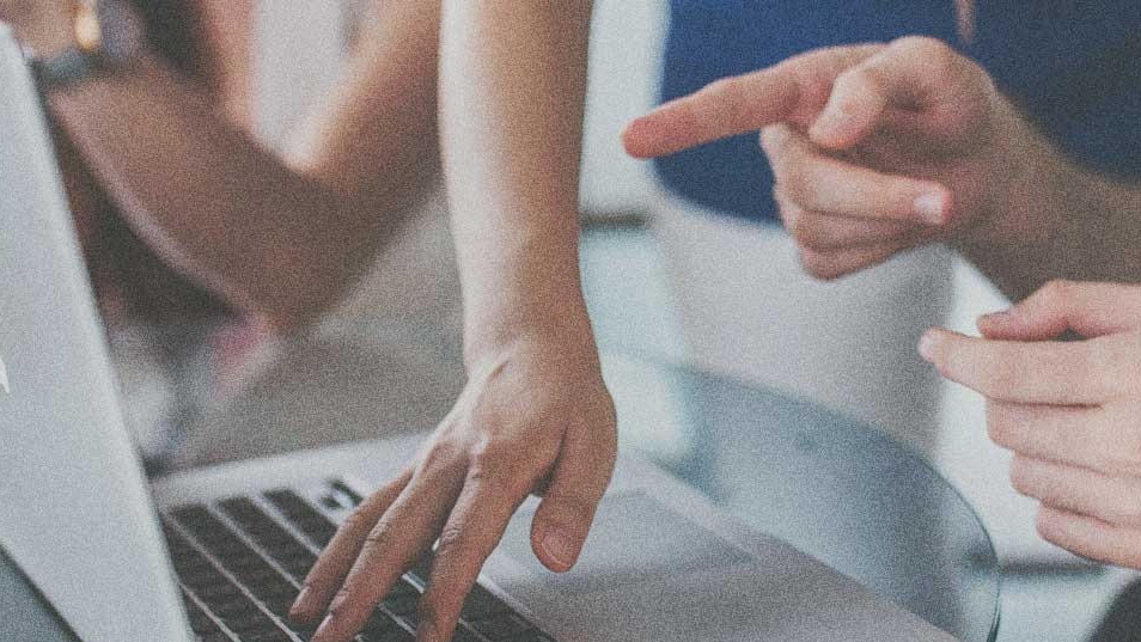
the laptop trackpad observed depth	810mm
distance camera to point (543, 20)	935mm
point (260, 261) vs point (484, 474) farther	point (260, 261)
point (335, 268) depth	1194mm
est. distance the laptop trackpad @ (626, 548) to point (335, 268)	431mm
